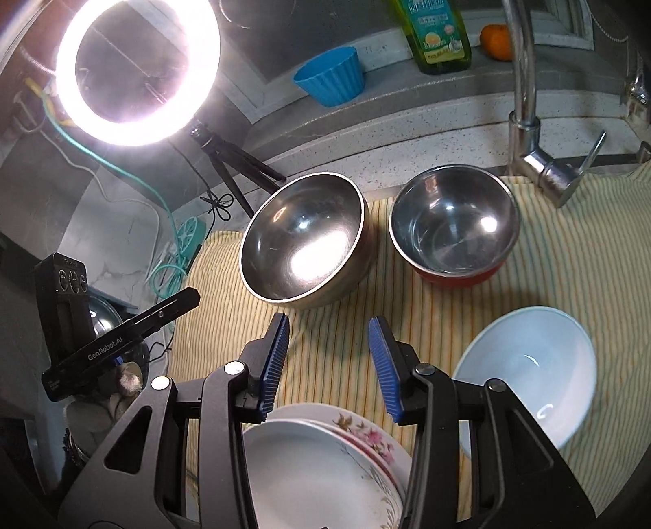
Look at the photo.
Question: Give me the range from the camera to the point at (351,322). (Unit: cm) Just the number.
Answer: 23.3

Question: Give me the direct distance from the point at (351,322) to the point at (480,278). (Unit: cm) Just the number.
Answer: 12.5

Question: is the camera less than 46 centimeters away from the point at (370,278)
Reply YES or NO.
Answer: YES

